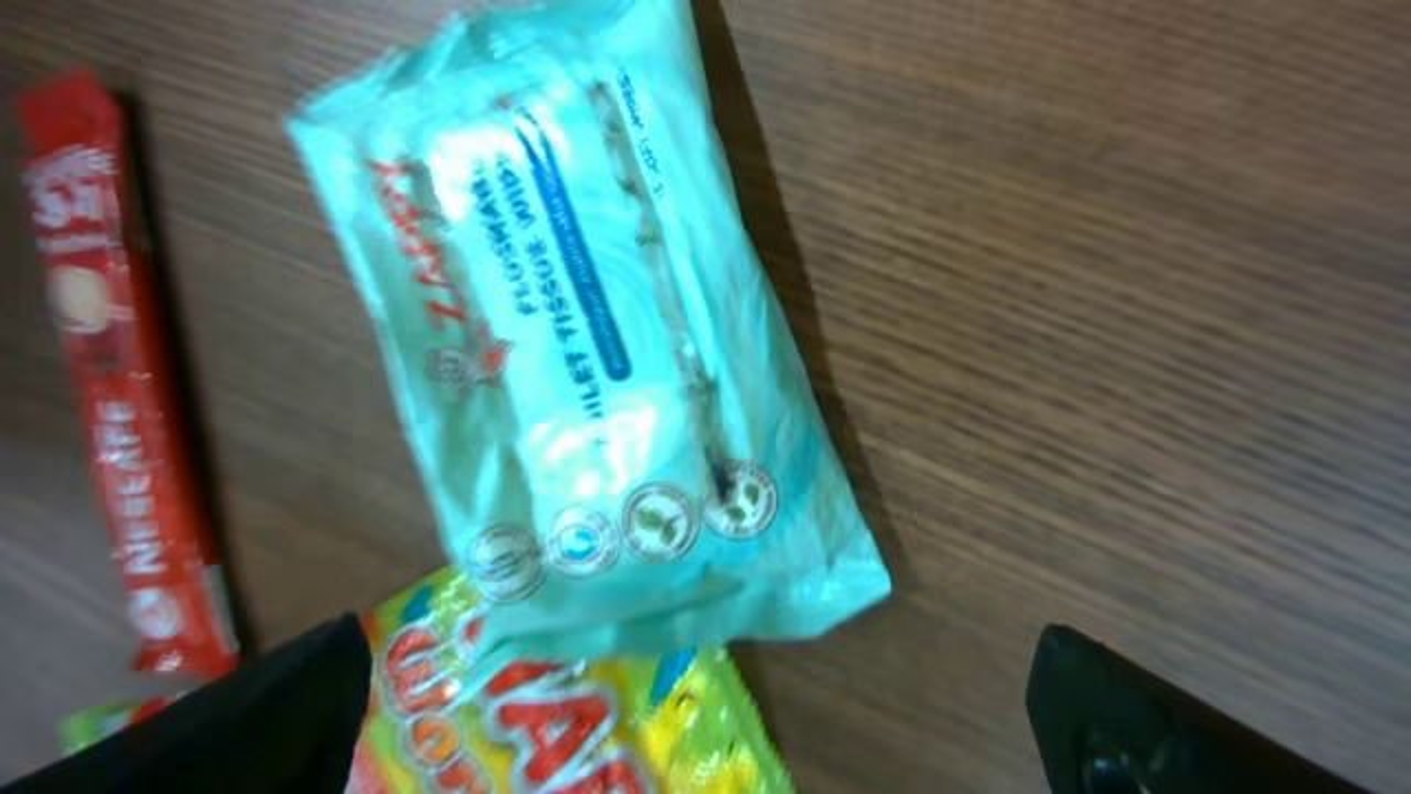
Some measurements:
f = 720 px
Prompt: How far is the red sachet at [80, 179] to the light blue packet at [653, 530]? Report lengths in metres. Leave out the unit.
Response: 0.167

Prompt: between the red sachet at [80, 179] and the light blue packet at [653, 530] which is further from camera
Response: red sachet

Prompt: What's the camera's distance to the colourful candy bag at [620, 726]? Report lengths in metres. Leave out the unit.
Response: 0.153

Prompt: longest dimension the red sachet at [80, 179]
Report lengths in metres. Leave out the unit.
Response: 0.154

